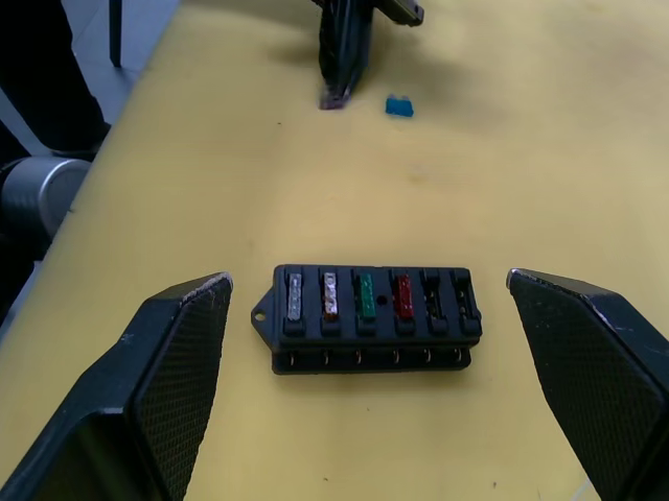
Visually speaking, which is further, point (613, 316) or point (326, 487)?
point (326, 487)

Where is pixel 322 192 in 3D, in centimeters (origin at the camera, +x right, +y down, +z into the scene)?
(-0.6, -3.2, 23.4)

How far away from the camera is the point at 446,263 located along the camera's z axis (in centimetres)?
22.6

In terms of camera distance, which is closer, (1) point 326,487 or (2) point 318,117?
(1) point 326,487

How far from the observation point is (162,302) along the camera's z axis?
7.5cm

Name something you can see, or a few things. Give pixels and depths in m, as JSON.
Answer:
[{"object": "fuse box", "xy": [368, 316], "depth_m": 0.168}]

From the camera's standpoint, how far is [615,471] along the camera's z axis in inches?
2.59

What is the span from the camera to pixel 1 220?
32.6 centimetres

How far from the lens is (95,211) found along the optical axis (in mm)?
209

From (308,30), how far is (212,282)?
268 mm

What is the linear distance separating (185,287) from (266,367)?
10.9 cm

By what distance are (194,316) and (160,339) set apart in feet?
0.040

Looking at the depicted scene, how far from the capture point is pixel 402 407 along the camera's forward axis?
18.6 cm

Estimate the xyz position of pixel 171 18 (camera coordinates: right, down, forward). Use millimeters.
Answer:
(-115, -165, 288)

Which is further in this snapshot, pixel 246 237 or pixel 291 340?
pixel 246 237

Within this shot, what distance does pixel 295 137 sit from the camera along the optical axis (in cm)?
25.1

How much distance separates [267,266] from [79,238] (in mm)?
94

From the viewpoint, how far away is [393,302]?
0.588ft
